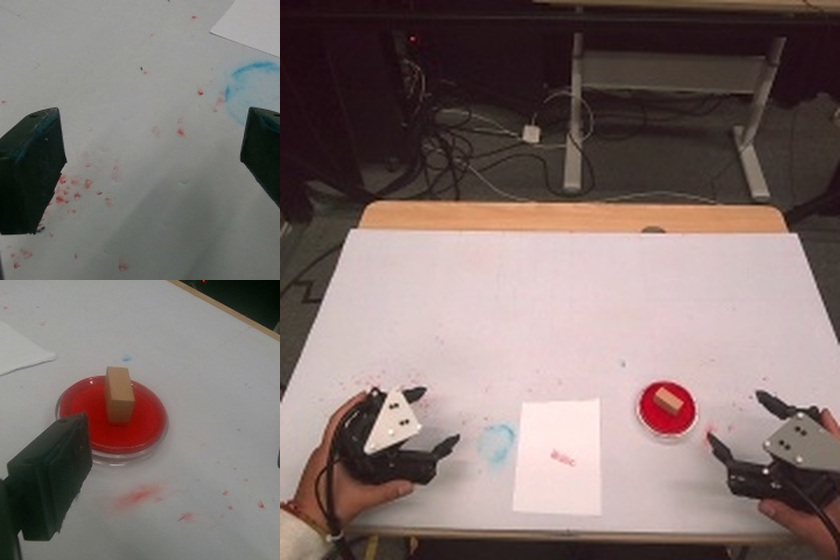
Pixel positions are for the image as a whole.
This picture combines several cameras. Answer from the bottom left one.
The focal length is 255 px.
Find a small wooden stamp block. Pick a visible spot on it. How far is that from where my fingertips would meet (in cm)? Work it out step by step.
Where the fingertips would meet: pixel (185, 434), depth ≈ 11.2 cm
Small wooden stamp block: pixel (118, 395), depth ≈ 16.0 cm
Ahead = object depth - fingertip depth = 16.0 - 11.2 = 4.8 cm
Right of the fingertips ≈ -3.8 cm
Down from the fingertips ≈ -2.2 cm
Distance = sqrt(ahead^2 + right^2 + down^2) = sqrt(4.8^2 + (-3.8)^2 + (-2.2)^2) = 6.5 cm
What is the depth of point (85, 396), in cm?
18.6
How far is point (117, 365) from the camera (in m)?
0.246
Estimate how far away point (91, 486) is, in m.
0.153
